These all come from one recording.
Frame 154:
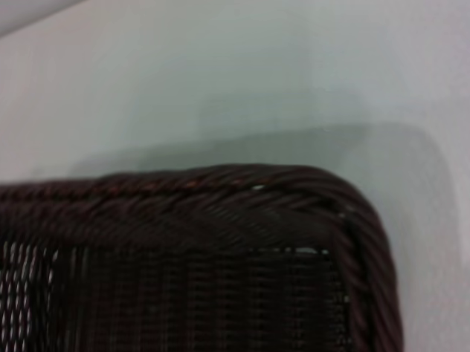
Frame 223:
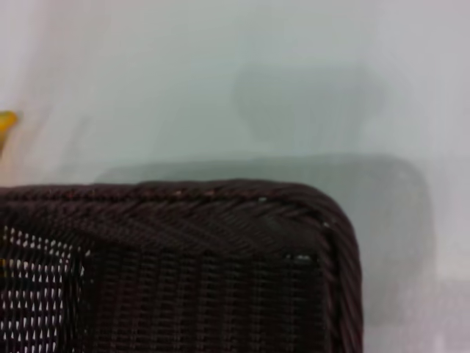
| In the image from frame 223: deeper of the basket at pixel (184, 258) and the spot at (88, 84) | The spot at (88, 84) |
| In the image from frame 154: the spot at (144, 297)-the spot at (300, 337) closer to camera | The spot at (300, 337) |
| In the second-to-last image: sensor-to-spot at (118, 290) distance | 12.3 inches |
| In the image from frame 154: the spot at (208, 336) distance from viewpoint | 10.8 inches |
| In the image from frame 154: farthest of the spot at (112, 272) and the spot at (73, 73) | The spot at (73, 73) |
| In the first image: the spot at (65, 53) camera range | 15.6 inches |
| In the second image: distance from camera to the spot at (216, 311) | 13.6 inches |
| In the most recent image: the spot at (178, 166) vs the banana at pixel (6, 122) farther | The banana at pixel (6, 122) |
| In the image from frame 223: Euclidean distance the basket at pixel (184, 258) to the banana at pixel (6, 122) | 9.3 inches |
